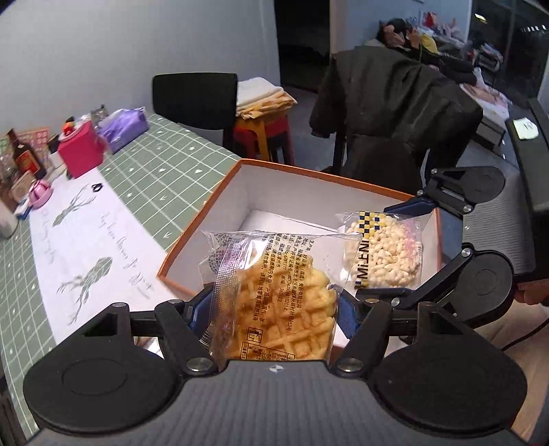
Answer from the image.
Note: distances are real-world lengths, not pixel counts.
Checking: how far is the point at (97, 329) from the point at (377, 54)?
roughly 0.86 m
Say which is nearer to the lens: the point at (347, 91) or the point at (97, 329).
the point at (97, 329)
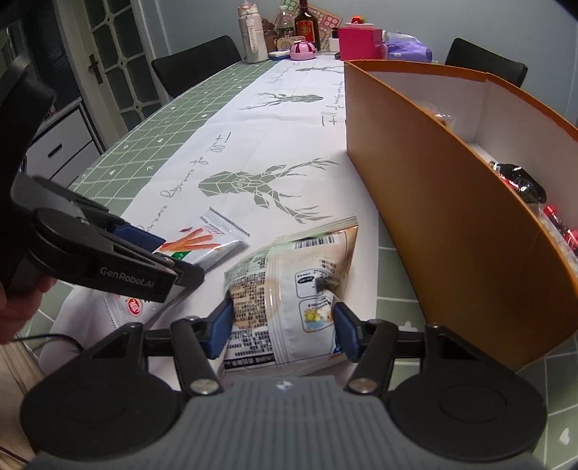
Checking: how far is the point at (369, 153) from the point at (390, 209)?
roughly 0.06 m
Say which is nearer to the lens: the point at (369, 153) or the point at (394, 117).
the point at (394, 117)
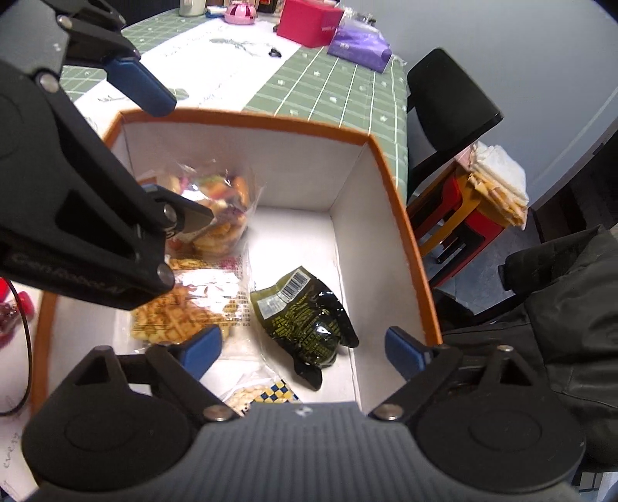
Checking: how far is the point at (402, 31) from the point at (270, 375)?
roughly 1.06 m
